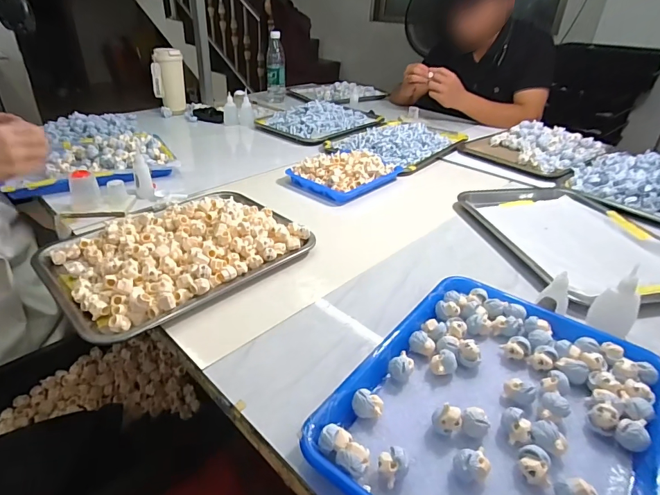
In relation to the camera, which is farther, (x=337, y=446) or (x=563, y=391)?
(x=563, y=391)

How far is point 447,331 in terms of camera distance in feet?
1.523

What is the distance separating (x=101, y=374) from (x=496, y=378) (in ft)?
2.001

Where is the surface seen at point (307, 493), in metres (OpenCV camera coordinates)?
(-0.020, 0.206, 0.337)

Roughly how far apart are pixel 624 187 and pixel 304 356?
0.737 metres

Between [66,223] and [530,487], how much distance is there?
743 mm

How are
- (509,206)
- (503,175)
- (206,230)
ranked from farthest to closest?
(503,175) → (509,206) → (206,230)

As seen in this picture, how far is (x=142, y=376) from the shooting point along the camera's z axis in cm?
67.3

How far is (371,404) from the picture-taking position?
1.215ft

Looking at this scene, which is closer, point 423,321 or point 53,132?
point 423,321

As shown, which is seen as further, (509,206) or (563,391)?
(509,206)

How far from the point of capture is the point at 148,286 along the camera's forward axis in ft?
1.656

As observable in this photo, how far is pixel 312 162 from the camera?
86.2cm

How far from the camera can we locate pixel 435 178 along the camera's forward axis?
93.3 cm

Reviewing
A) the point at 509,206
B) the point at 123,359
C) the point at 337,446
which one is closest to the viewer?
the point at 337,446

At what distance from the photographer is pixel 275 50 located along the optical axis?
1351 mm

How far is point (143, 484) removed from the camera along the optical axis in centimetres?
56.9

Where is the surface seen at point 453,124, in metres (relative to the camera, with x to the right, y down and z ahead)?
(0.381, -0.385, 1.286)

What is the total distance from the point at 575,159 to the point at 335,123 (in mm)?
607

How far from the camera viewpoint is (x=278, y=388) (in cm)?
41.5

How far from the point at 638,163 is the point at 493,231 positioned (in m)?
0.453

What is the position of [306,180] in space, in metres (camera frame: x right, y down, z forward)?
(-0.050, -0.138, 0.829)

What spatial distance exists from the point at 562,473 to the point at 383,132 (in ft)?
2.777
